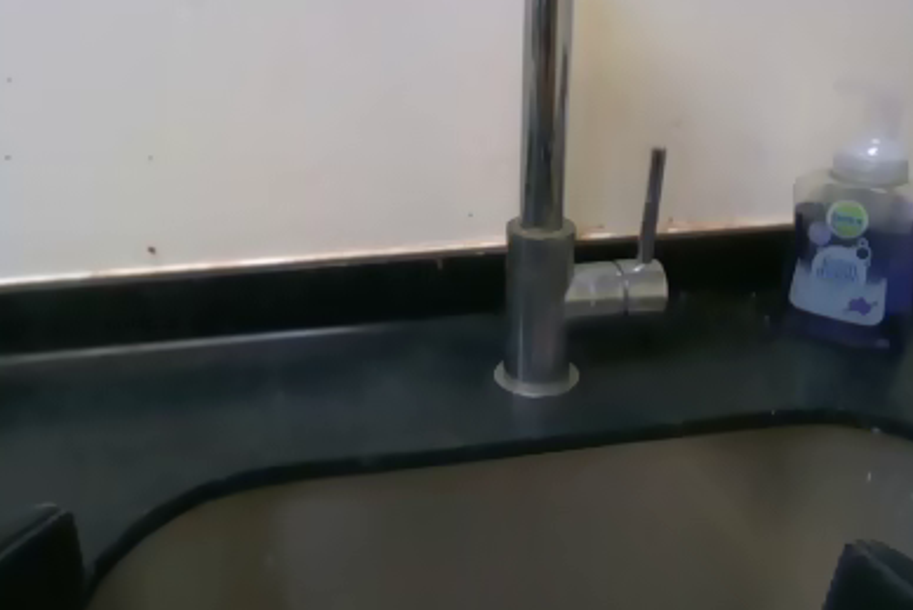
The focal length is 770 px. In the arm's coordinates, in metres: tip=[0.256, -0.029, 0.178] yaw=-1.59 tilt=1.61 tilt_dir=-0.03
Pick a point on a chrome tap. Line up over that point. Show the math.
Chrome tap: at (540, 100)
Where the gripper would land: below the image
Gap right in the image ~ 0.037 m
Gap up in the image ~ 0.309 m
Image right, in the arm's axes = (cos(yaw), sin(yaw)) = (cos(-1.59), sin(-1.59)) = (-0.019, -1.000)
Image up, in the arm's axes = (-sin(yaw), cos(yaw)) = (1.000, -0.019)
Move = gap right * image right + gap up * image up = 0.037 * (-0.019, -1.000) + 0.309 * (1.000, -0.019) = (0.308, -0.043) m
New position = tip + move = (0.256, -0.029) + (0.308, -0.043) = (0.564, -0.072) m
Distance to move = sqrt(0.308**2 + (-0.043)**2) = 0.311 m
Already lined up (within 0.02 m)? 0.311 >= 0.02, so no
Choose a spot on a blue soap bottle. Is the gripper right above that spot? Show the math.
Blue soap bottle: at (862, 241)
Where the gripper would land: below the image
Gap right in the image ~ 0.228 m
Gap up in the image ~ 0.351 m
Image right, in the arm's axes = (cos(yaw), sin(yaw)) = (cos(-1.59), sin(-1.59)) = (-0.019, -1.000)
Image up, in the arm's axes = (-sin(yaw), cos(yaw)) = (1.000, -0.019)
Move = gap right * image right + gap up * image up = 0.228 * (-0.019, -1.000) + 0.351 * (1.000, -0.019) = (0.347, -0.235) m
New position = tip + move = (0.256, -0.029) + (0.347, -0.235) = (0.603, -0.264) m
Distance to move = sqrt(0.347**2 + (-0.235)**2) = 0.419 m
Lined up (within 0.02 m)? 0.419 >= 0.02, so no
